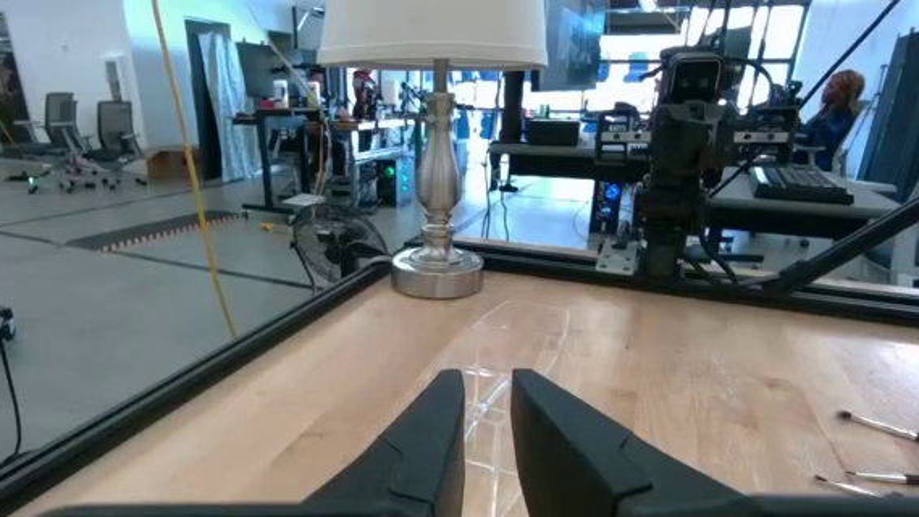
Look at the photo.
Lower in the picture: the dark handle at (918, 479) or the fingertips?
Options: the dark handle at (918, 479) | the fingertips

the dark handle at (918, 479)

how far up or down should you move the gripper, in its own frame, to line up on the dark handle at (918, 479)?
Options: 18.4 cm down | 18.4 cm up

18.4 cm down

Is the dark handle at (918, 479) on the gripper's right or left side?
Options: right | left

right

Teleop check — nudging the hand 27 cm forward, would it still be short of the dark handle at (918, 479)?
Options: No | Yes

No

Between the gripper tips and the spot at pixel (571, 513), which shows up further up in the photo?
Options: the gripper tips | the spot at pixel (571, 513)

the gripper tips

